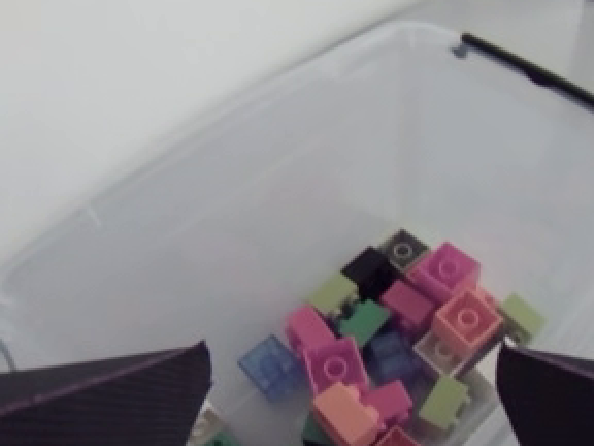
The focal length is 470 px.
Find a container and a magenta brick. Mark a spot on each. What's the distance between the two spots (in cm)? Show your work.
Container: pixel (405, 135), depth: about 30.2 cm
Magenta brick: pixel (446, 273), depth: about 30.6 cm
Difference across the image: about 9.5 cm
Depth difference = 30.6 - 30.2 = 0.4 cm
Distance = sqrt(difference across the image^2 + depth difference^2) = sqrt(9.5^2 + 0.4^2) = 9.5 cm
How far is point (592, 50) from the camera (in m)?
0.589
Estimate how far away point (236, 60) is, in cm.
49.5
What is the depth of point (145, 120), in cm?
44.3
